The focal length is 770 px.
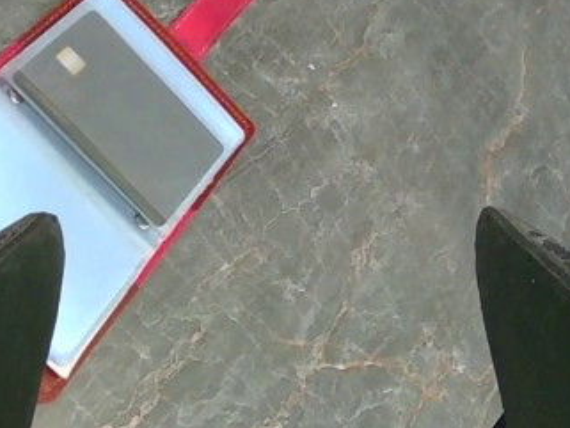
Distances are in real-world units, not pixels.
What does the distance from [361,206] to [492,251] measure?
0.884ft

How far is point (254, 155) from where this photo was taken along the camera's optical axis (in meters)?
0.371

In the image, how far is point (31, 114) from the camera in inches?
11.74

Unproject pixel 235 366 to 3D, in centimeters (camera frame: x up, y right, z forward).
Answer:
(-6.5, -2.1, 33.7)

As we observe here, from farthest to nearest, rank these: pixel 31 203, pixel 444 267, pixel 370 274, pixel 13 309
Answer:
pixel 444 267 → pixel 370 274 → pixel 31 203 → pixel 13 309

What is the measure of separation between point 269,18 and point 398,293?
160mm

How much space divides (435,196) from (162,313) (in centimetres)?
19.2

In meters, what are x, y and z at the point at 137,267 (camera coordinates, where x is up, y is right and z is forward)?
(-0.021, -0.059, 0.311)

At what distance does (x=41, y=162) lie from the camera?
0.293 metres

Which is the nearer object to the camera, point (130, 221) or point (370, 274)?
point (130, 221)

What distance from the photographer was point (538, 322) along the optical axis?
11.5 cm

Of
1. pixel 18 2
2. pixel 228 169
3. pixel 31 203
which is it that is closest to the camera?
pixel 31 203

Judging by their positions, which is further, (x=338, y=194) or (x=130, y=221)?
(x=338, y=194)

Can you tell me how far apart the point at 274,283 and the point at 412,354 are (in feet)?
0.300

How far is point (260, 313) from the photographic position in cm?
35.1

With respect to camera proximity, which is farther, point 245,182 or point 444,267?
point 444,267

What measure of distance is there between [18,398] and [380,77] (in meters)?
0.349

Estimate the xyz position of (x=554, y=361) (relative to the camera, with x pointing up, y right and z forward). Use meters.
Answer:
(-0.020, 0.037, 0.110)

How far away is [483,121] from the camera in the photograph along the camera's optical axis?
0.494m

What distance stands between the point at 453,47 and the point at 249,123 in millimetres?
193

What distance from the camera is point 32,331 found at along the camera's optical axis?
132mm

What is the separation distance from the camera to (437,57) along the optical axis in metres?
0.480

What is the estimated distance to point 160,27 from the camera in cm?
34.4
